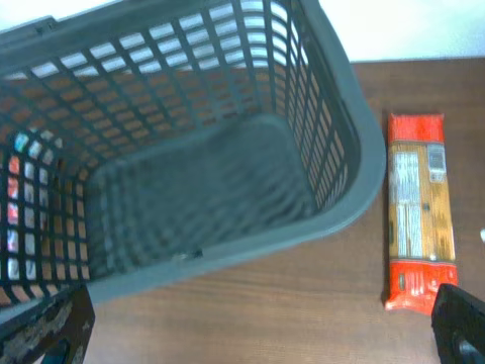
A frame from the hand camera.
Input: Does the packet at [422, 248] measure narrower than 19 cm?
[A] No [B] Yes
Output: [B] Yes
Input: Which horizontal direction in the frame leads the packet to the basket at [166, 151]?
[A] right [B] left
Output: [B] left
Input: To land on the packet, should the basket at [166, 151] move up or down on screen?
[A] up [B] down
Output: [B] down
